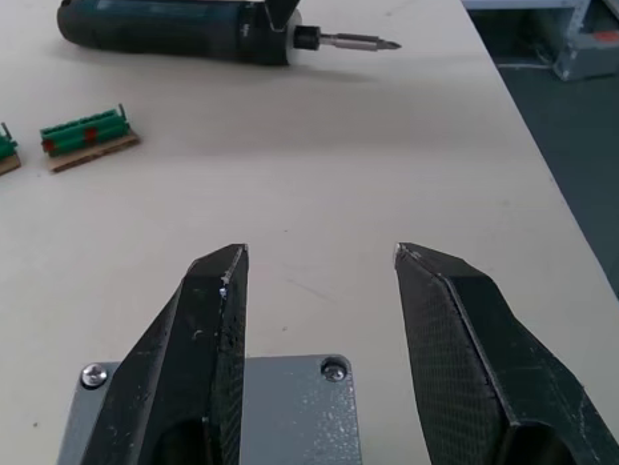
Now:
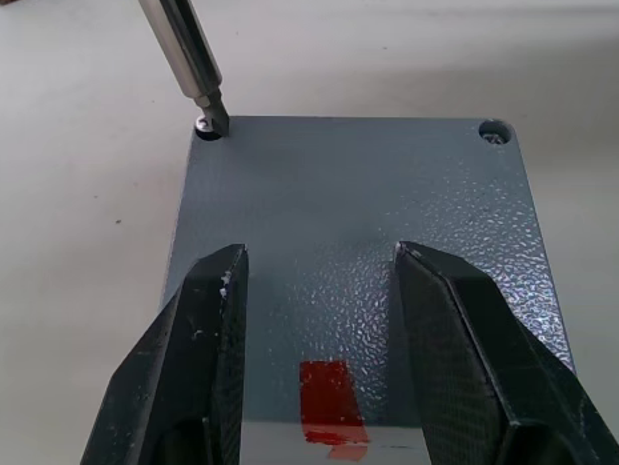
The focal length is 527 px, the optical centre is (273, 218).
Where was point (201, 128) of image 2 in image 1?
[86, 381]
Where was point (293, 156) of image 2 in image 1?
hidden
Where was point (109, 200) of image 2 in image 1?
[27, 404]
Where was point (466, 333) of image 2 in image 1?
on the gripper
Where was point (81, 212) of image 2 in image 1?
[0, 418]
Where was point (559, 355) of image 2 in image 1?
on the gripper
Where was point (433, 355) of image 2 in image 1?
on the gripper
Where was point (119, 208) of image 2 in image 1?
[35, 412]
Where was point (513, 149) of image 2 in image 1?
[347, 383]
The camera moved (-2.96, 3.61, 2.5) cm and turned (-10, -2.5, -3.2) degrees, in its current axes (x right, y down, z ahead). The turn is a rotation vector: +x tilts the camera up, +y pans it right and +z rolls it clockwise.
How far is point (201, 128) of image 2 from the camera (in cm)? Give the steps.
Same point in image 1: (86, 381)
Lens distortion: small
Corrected for the turn = (86, 381) rotated by (10, 2.5, 3.2) degrees = (112, 274)
Parallax in y = 274 - 128 = 146 px
Pixels from centre = 274 - 218 = 56 px
Depth = (focal length · move down - pixels from centre · move ahead) / parallax = (527 · 3.61 - 56 · 2.5) / 146 = (1902.47 - 140) / 146 = 1762.47 / 146 = 12.1 cm
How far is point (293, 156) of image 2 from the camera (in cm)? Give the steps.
Same point in image 1: hidden, so can't triangulate
Depth ≈ 11.9 cm
